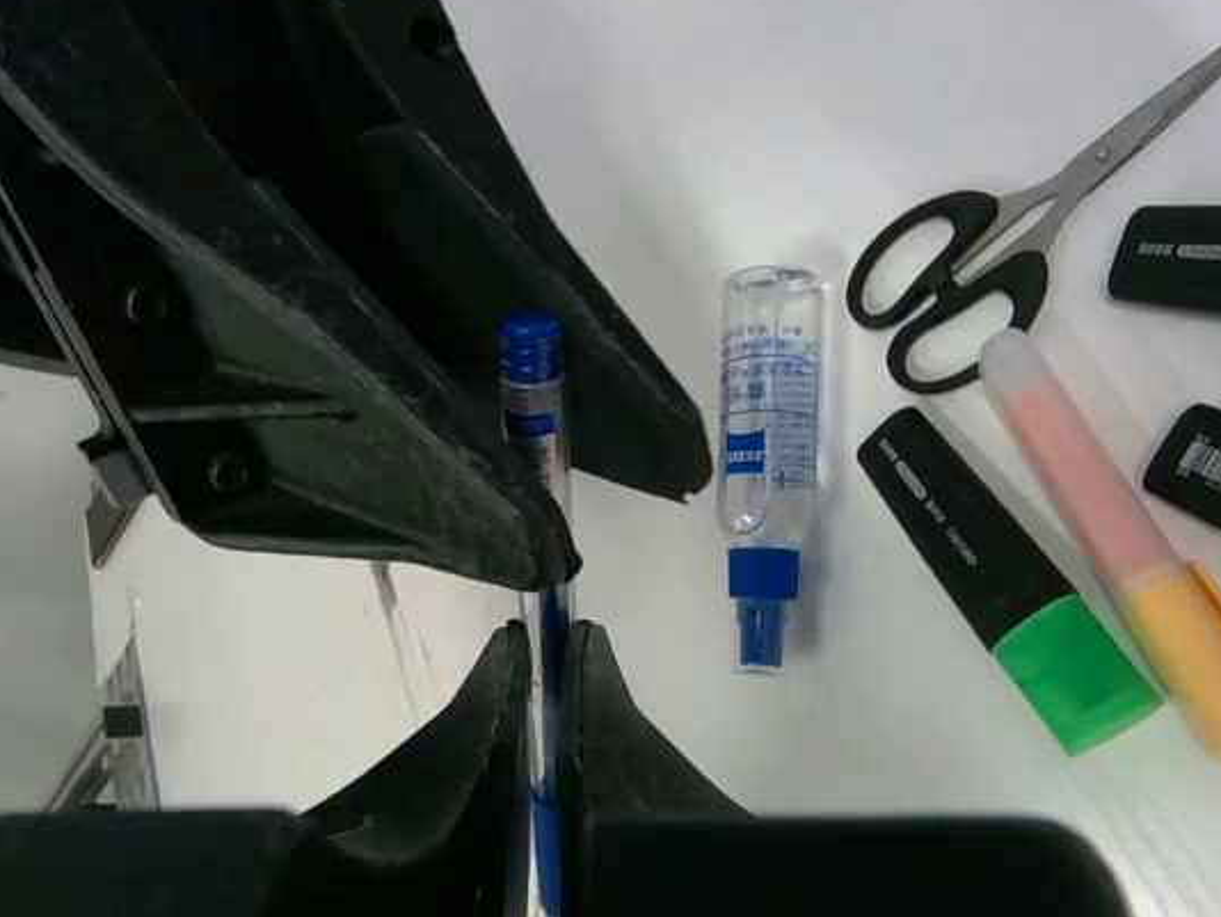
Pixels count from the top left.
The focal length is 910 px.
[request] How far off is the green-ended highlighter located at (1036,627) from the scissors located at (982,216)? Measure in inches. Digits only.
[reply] 5
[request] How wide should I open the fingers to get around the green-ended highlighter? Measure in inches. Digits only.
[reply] 1
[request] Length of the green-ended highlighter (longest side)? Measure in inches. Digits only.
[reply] 4
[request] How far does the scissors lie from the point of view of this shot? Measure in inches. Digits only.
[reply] 10
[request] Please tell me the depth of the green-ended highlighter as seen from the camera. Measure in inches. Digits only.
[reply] 9
